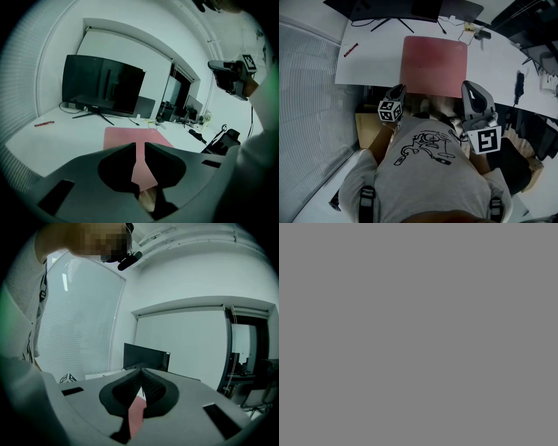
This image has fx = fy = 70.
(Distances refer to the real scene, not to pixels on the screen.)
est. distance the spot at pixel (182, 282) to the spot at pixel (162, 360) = 39 inches
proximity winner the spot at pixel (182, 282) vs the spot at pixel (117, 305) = The spot at pixel (182, 282)
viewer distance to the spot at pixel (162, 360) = 19 inches
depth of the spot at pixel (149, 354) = 23 inches
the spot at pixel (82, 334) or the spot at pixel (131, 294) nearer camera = The spot at pixel (82, 334)
